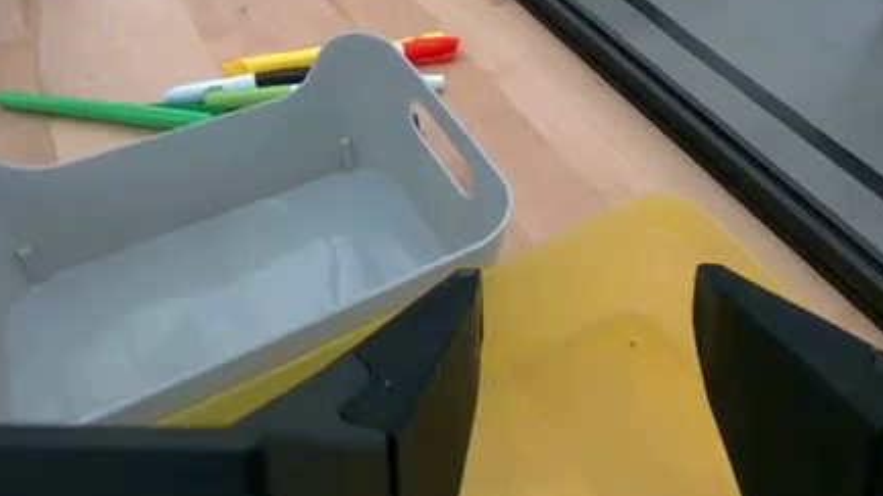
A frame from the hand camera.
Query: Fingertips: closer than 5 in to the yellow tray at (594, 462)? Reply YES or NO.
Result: NO
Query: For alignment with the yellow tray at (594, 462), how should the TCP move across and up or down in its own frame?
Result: right: 0.7 in; down: 5.2 in
